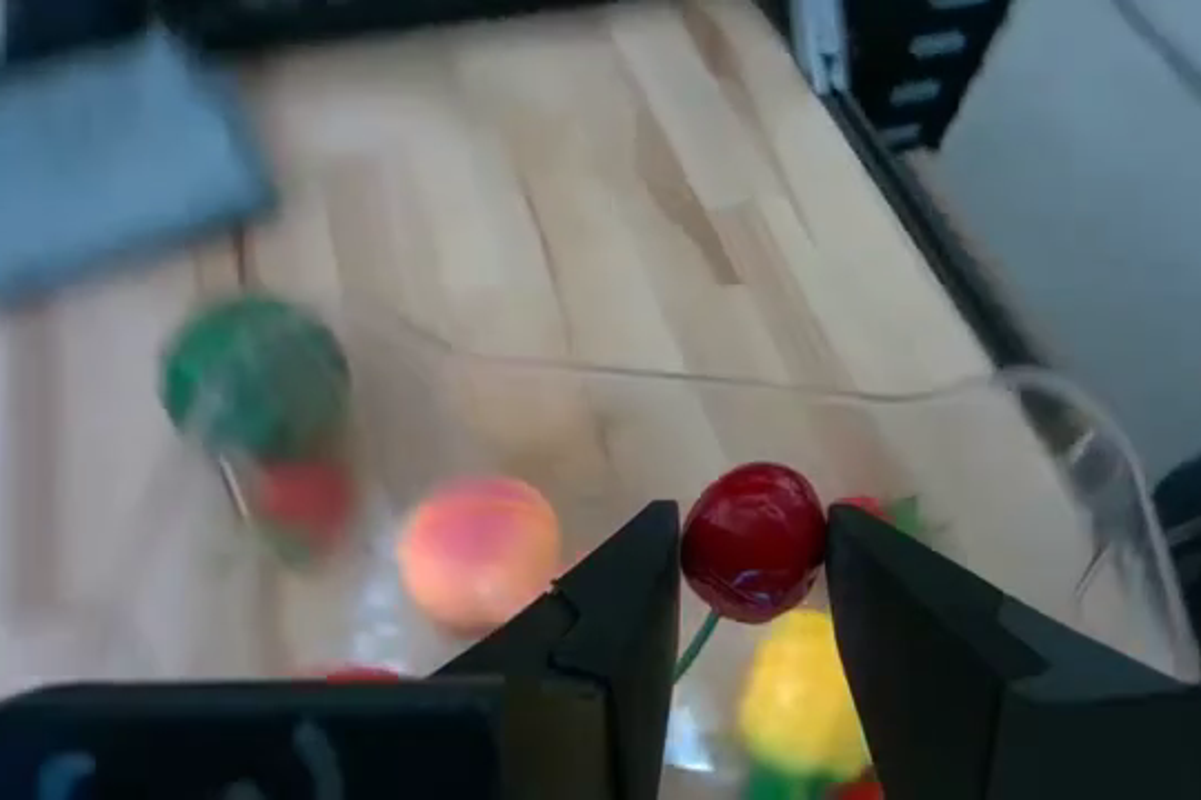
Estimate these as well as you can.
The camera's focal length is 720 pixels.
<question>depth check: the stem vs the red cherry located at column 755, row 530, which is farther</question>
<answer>stem</answer>
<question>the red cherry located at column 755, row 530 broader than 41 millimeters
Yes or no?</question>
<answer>no</answer>
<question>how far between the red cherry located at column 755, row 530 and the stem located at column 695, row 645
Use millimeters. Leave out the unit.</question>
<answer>177</answer>
